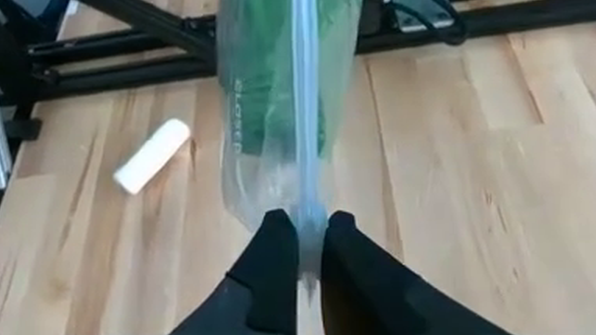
point x=33, y=141 depth (mm): 498
viewer distance to point x=525, y=315 (mm): 349
camera range to point x=510, y=192 (mm): 399
point x=426, y=245 ↔ point x=585, y=236 distance (mm): 109
depth of point x=465, y=275 (mm): 369
Euclidean distance point x=33, y=141 to point x=465, y=275 (mm): 423
farther from camera (point x=426, y=245 vs point x=78, y=7): point x=78, y=7
distance camera to point x=585, y=236 (mm): 373
